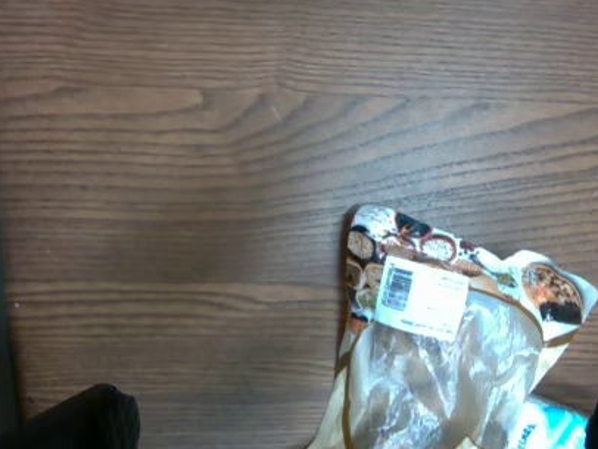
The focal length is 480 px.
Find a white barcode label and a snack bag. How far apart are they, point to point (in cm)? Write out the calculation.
White barcode label: pixel (423, 290), depth ≈ 27.1 cm
Snack bag: pixel (466, 320), depth ≈ 27.2 cm
Offset across the image ≈ 3.0 cm
Depth offset = 27.2 - 27.1 = 0.1 cm
Distance = √(offset across the image² + depth offset²) = √(3.0² + 0.1²) = 3.0 cm
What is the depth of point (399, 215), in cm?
28.0
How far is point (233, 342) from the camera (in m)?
0.308
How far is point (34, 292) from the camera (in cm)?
29.4
